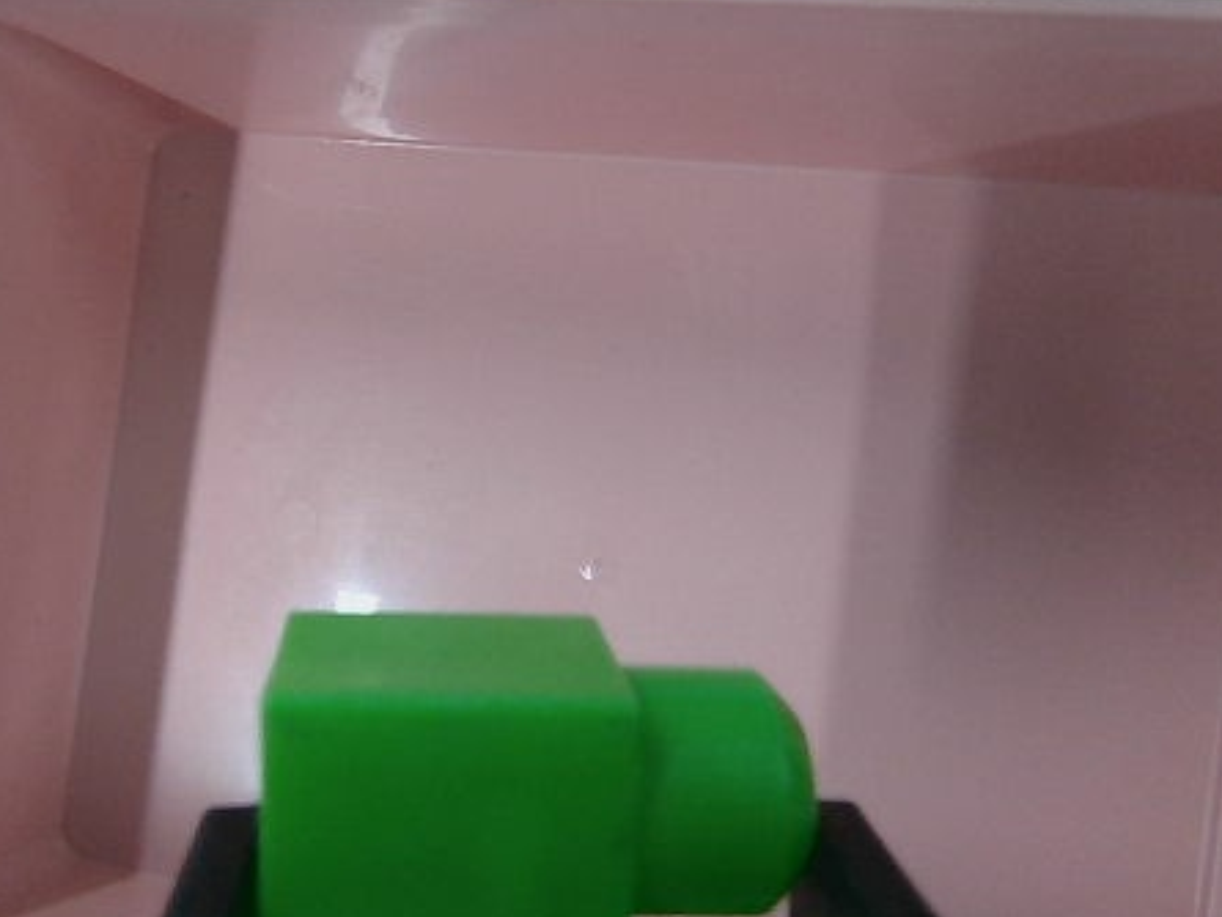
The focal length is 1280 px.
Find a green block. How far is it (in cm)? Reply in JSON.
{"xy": [454, 759], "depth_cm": 13.0}
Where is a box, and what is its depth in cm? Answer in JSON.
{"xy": [825, 336], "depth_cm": 33.2}
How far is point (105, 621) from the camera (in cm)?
38.2
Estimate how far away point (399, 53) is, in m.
0.30
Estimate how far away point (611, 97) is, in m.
0.31
